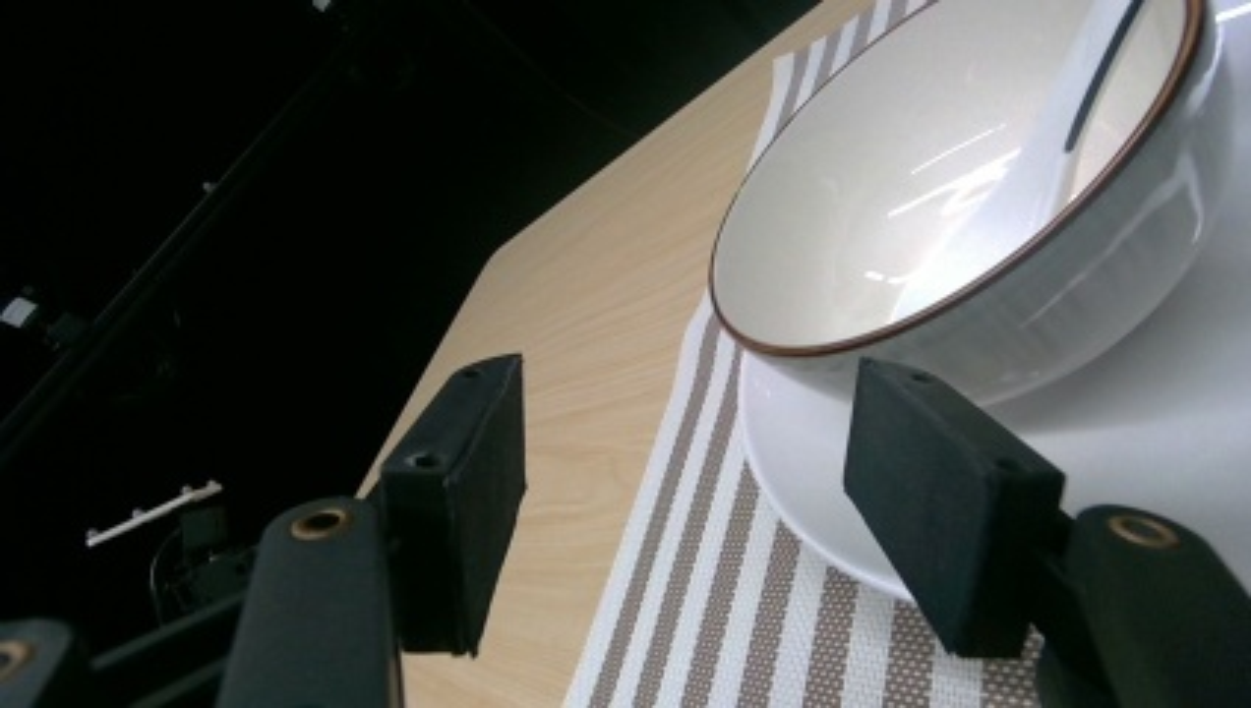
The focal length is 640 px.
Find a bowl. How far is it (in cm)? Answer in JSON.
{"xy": [892, 154], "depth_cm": 19.0}
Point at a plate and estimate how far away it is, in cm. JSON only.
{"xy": [1140, 423], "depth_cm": 14.1}
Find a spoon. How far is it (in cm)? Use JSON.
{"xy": [1028, 199], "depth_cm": 14.9}
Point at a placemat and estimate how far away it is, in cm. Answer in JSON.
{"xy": [736, 626], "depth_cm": 20.0}
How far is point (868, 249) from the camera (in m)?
0.19
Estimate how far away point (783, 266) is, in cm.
18.9
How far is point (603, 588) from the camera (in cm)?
26.3
